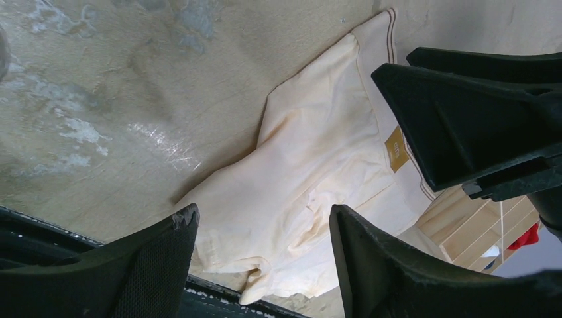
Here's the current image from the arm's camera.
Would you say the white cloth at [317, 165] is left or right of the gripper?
right

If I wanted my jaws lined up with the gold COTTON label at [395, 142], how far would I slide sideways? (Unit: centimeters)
right: 12.2 centimeters

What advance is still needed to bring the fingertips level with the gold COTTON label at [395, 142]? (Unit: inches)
5.2 inches

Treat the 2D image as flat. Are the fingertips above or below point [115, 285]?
above

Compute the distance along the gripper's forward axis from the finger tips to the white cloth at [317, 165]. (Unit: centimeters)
9.0 centimeters

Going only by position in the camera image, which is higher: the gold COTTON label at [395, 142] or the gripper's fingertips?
the gold COTTON label at [395, 142]

